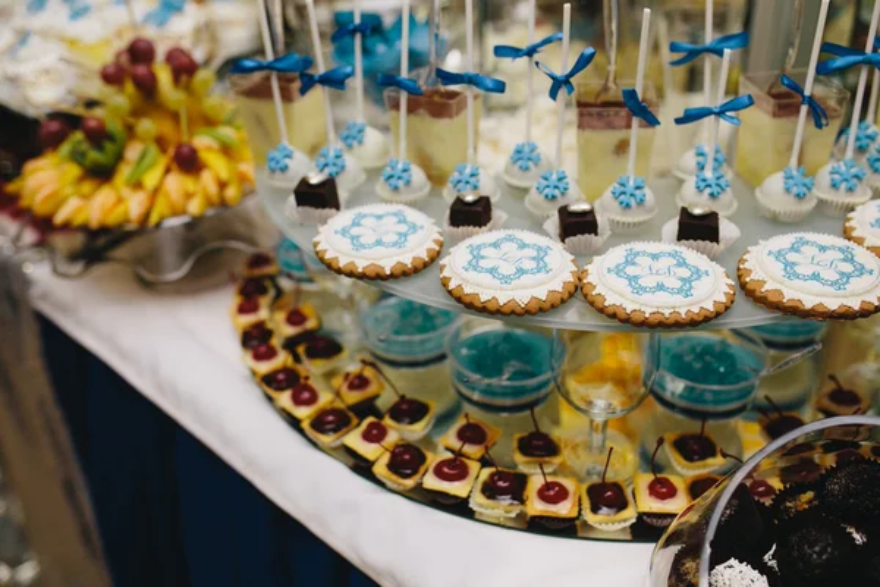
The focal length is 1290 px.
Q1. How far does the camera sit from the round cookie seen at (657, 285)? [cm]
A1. 73.8 cm

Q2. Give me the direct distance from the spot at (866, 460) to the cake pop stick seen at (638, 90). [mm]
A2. 270 mm

